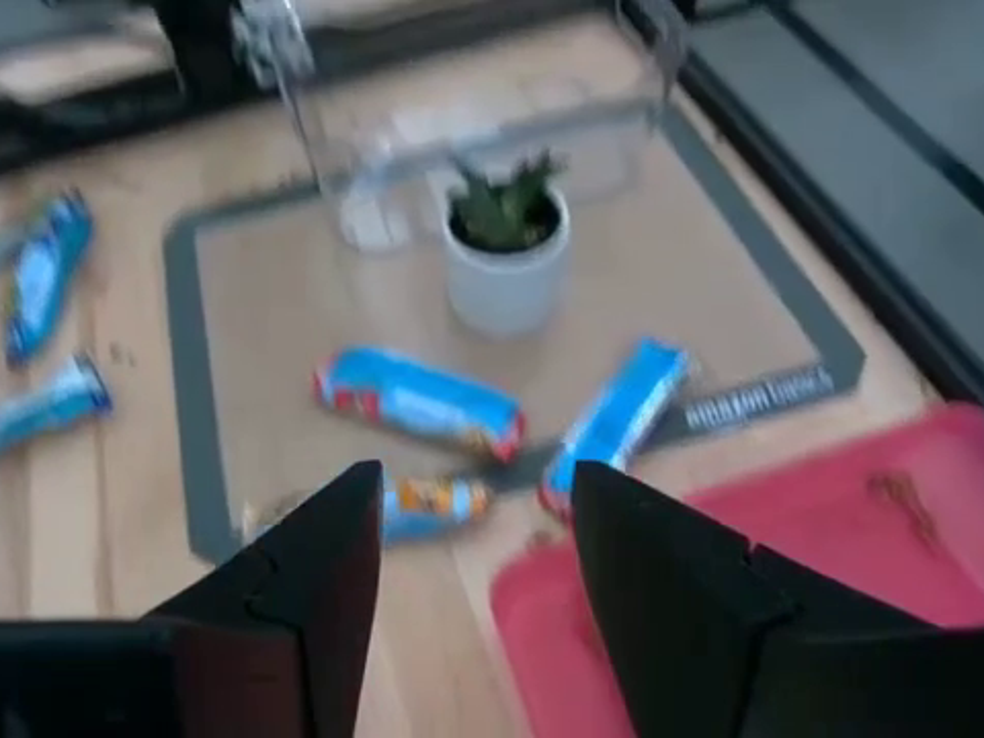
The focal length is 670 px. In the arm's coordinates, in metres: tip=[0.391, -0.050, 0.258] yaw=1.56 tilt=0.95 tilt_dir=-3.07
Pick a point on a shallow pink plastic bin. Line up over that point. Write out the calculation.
Shallow pink plastic bin: pixel (970, 570)
Going straight down, the gripper lands at: (497, 704)
Gap right in the image ≈ 0.242 m
Gap up in the image ≈ 0.058 m
Image right, in the arm's axes = (cos(yaw), sin(yaw)) = (cos(1.56), sin(1.56)) = (0.011, 1.000)
Image up, in the arm's axes = (-sin(yaw), cos(yaw)) = (-1.000, 0.011)
Move = gap right · image right + gap up · image up = 0.242 · (0.011, 1.000) + 0.058 · (-1.000, 0.011) = (-0.055, 0.243) m
New position = tip + move = (0.391, -0.050) + (-0.055, 0.243) = (0.336, 0.193) m
Distance to move = √((-0.055)² + 0.243²) = 0.249 m
Lined up before moving (within 0.02 m)? 0.249 ≥ 0.02, so no
